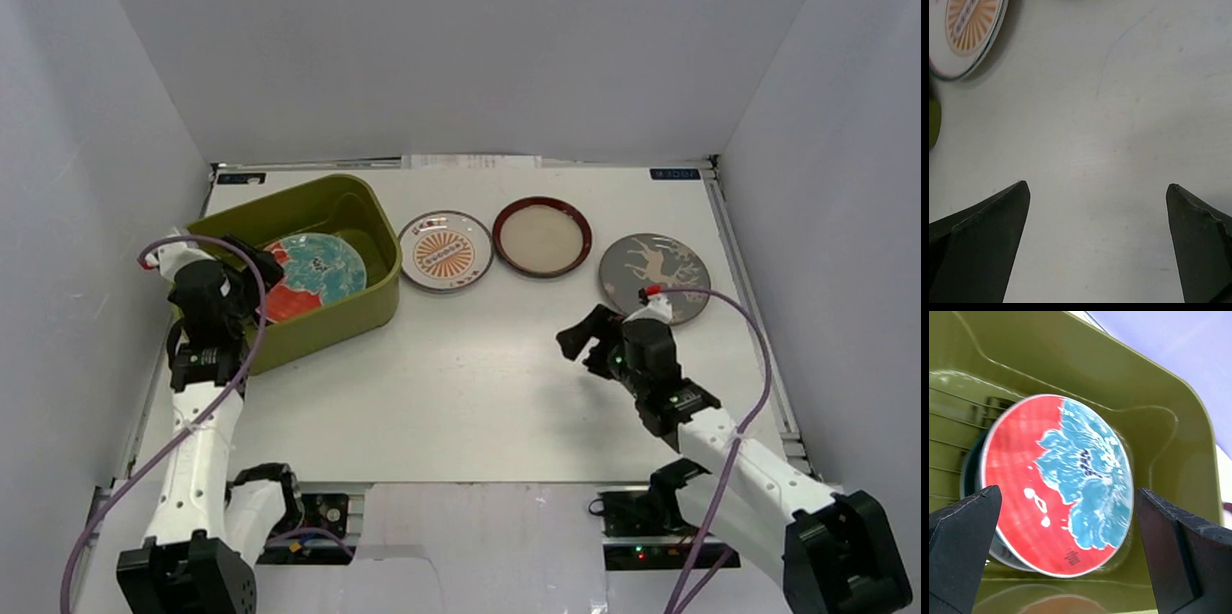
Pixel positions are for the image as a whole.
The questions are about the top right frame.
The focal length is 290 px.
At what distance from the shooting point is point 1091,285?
23.6 centimetres

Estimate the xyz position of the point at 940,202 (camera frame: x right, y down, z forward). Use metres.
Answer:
(-0.190, 0.071, 0.407)

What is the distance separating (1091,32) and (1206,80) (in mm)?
116

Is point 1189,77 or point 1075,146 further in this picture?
point 1075,146

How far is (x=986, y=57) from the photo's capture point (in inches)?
14.03

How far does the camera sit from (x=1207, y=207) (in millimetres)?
107

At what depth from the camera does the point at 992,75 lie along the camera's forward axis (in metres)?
0.345

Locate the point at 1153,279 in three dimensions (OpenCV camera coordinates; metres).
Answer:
(0.053, 0.094, 0.200)

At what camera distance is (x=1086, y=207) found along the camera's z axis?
0.245 metres

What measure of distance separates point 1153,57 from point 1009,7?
20.1 cm

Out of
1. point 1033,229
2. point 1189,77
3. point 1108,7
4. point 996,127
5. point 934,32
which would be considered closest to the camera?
point 1189,77

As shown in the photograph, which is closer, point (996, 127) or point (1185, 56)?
point (1185, 56)

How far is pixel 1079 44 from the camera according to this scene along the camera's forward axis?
0.857ft

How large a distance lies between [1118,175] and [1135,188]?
0.018 m

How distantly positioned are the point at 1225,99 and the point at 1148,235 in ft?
0.358

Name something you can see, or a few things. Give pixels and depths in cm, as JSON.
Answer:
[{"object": "orange sunburst plate", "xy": [965, 19], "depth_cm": 38.0}]

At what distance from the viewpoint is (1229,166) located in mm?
173

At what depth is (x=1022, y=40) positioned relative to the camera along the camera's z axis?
0.315 m
